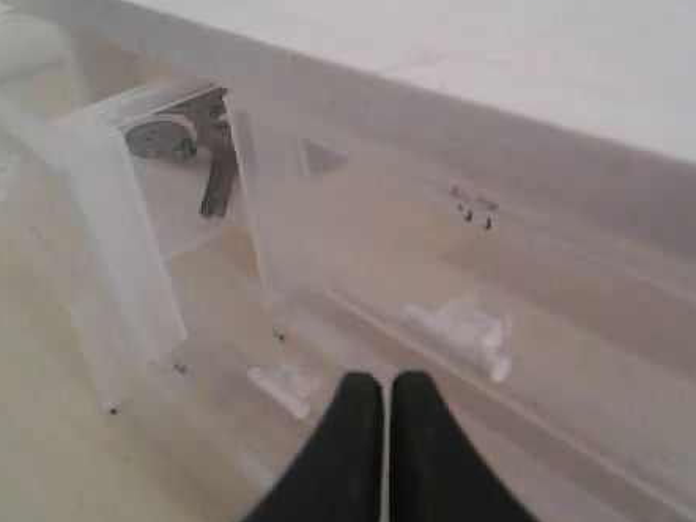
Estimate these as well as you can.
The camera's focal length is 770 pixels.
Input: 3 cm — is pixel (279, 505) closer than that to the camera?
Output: no
